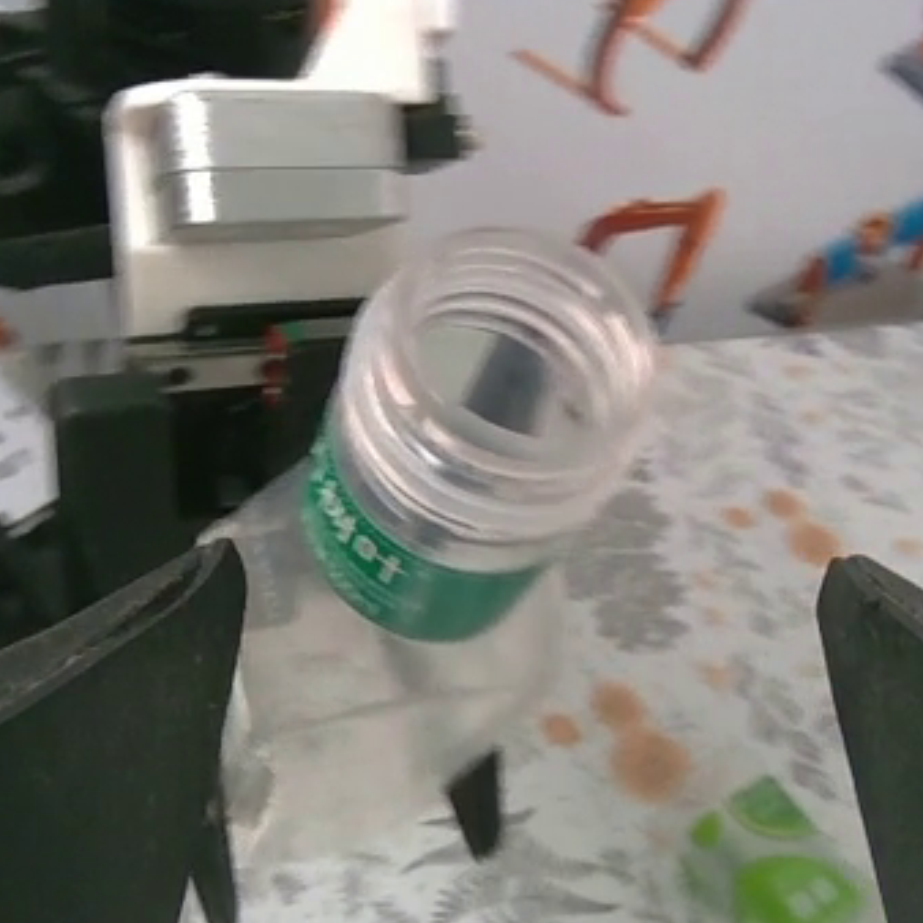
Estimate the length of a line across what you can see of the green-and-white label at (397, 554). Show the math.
Actual size ≈ 3.5 cm
Opposite edges: (304, 492), (497, 622)
Size in pixels = √((497 - 304)² + (622 - 492)²) = 233 px
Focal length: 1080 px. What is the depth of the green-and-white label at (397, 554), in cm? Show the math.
Depth = focal length × actual size / size in pixels = 1080 × 3.5 / 233 = 16.2 cm
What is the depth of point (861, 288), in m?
1.02
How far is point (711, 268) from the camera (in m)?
0.94
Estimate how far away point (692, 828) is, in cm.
53.2
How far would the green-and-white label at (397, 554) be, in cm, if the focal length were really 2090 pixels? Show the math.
Depth = focal length × actual size / size in pixels = 2090 × 3.5 / 233 = 31.4 cm
